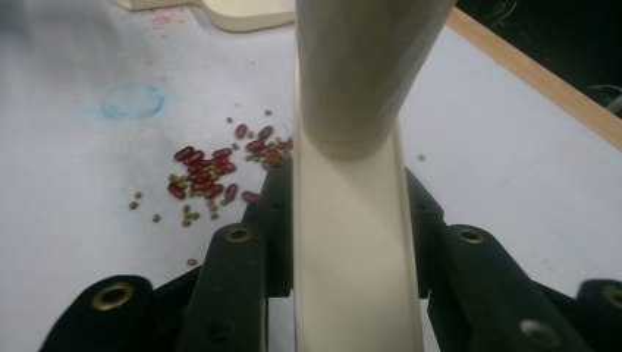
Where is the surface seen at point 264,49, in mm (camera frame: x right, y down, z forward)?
(-48, -133, 334)

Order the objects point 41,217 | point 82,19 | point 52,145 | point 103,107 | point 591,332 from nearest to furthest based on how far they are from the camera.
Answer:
point 591,332, point 41,217, point 52,145, point 103,107, point 82,19

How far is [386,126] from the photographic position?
86 mm

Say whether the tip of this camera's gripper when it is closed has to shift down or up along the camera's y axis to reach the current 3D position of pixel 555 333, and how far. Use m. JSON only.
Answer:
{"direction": "down", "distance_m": 0.017}

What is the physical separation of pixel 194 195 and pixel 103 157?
7.6 cm

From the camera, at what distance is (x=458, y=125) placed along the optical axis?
30.6 cm

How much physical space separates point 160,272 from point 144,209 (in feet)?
0.15

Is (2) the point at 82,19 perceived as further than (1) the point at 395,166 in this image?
Yes

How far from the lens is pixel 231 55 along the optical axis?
32.0 cm

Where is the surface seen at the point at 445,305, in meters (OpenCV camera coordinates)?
(0.029, 0.028, 0.068)

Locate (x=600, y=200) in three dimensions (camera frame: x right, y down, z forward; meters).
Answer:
(0.251, 0.021, 0.274)

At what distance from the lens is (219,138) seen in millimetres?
256

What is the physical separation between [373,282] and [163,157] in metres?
0.21

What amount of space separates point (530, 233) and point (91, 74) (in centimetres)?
38.8

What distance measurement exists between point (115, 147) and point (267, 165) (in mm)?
115

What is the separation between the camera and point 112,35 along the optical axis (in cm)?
31.3

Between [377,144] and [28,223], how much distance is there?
0.738 feet

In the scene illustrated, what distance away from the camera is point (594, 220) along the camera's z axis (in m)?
0.26

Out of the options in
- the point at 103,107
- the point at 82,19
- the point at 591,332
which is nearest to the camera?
the point at 591,332

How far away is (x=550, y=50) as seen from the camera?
57.84 inches

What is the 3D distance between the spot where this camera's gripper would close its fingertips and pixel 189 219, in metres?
0.14

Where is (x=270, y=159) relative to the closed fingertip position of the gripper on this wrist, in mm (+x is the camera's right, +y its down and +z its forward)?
(-39, -19, 134)

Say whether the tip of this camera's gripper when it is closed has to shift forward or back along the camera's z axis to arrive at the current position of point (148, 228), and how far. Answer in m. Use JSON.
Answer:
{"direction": "forward", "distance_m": 0.092}

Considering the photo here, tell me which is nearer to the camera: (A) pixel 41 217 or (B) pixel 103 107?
(A) pixel 41 217

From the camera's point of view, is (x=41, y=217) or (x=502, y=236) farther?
(x=502, y=236)

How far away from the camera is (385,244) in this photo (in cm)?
7.6

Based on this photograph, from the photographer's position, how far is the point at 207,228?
21.0 centimetres
